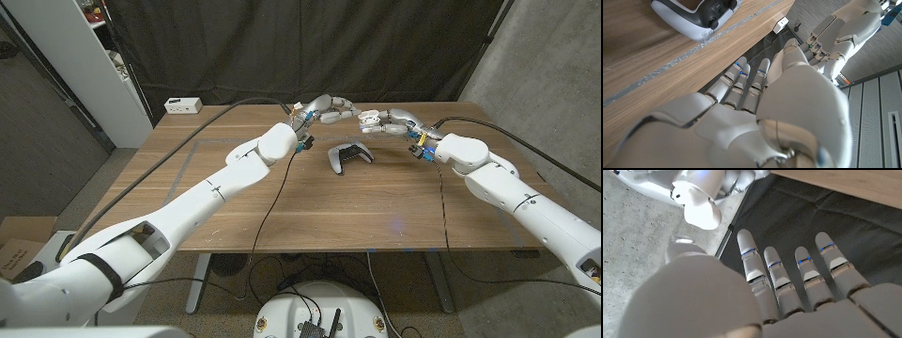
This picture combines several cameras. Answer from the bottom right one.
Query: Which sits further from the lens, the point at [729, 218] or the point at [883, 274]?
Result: The point at [729, 218]
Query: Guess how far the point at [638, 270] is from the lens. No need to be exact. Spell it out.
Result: Eight hundred twenty millimetres
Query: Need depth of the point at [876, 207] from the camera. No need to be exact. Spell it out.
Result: Four hundred sixty millimetres
